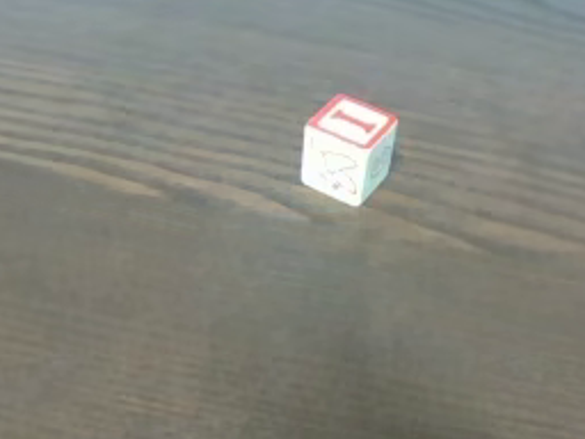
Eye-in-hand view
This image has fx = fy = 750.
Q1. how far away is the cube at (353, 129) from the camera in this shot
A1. Estimated at 30.4 cm.

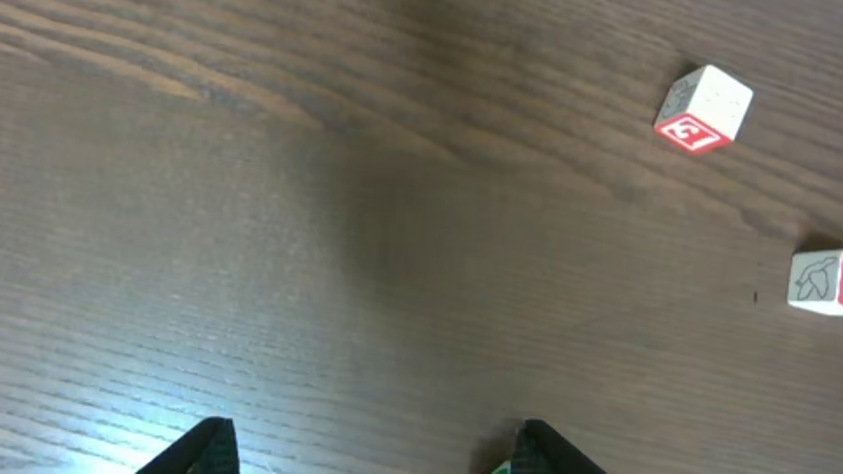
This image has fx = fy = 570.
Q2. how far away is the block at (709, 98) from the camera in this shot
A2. Estimated at 28.7 cm.

